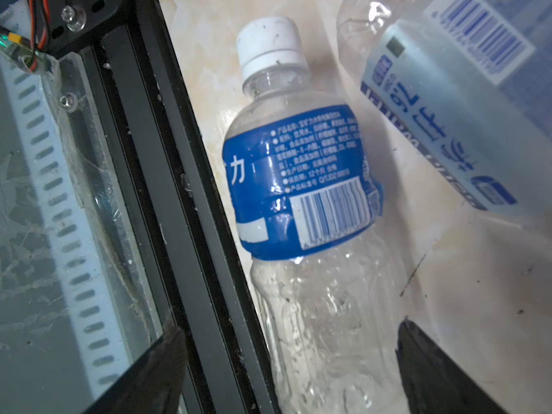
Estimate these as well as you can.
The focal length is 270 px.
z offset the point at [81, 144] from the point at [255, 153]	9.0 centimeters
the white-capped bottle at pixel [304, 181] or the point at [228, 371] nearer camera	The white-capped bottle at pixel [304, 181]
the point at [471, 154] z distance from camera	8.8 centimeters
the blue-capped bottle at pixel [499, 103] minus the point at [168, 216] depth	-9.9 centimeters
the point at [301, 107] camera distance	9.4 centimeters
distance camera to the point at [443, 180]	13.4 centimeters
